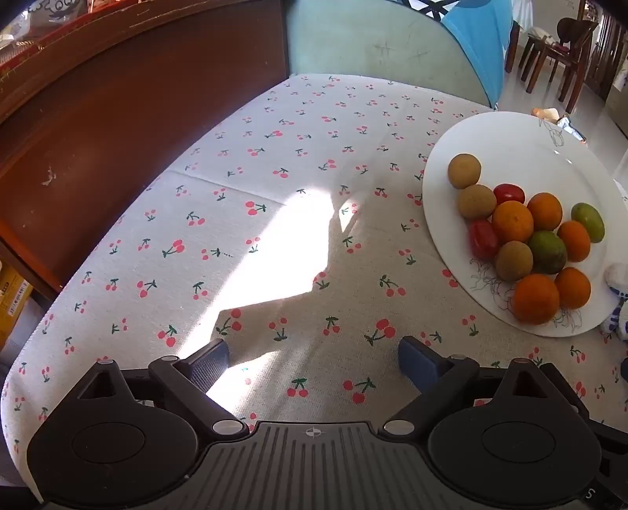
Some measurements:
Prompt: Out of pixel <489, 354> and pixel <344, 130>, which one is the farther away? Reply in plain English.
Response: I'd go with pixel <344, 130>.

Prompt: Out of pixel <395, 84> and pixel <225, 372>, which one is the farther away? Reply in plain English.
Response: I'd go with pixel <395, 84>.

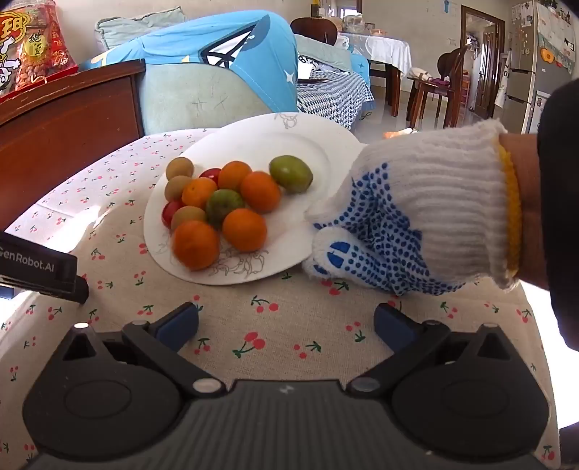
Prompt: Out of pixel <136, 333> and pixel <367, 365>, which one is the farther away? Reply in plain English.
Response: I'd go with pixel <367, 365>.

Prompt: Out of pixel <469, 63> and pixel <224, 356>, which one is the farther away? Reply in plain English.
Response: I'd go with pixel <469, 63>.

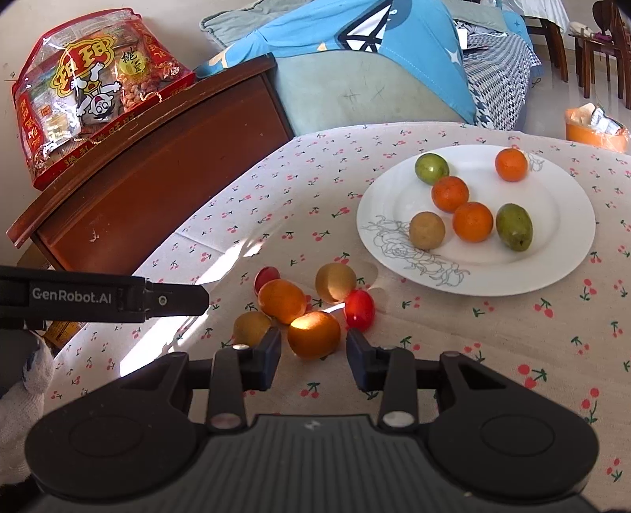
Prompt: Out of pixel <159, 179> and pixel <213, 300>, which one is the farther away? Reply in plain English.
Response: I'd go with pixel <159, 179>.

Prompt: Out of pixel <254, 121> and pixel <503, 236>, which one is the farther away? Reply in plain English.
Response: I'd go with pixel <254, 121>.

